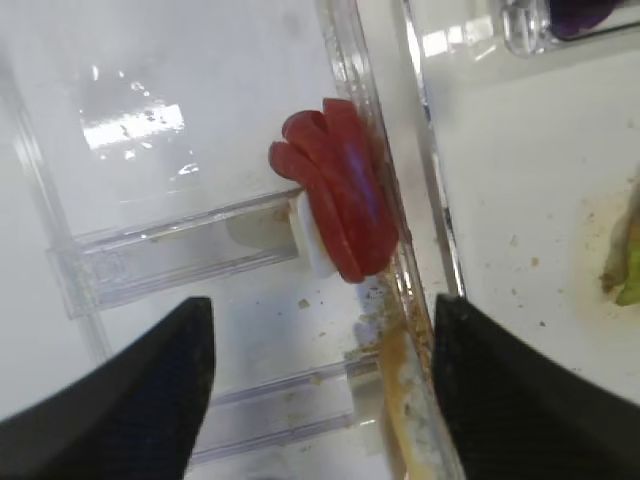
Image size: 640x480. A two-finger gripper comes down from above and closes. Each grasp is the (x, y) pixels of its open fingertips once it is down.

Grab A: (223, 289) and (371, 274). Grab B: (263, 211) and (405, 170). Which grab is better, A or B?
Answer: B

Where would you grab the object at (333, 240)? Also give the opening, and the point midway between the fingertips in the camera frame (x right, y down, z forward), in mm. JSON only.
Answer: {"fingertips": [[266, 214], [398, 169]], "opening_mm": 65, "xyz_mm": [5, -11, 227]}

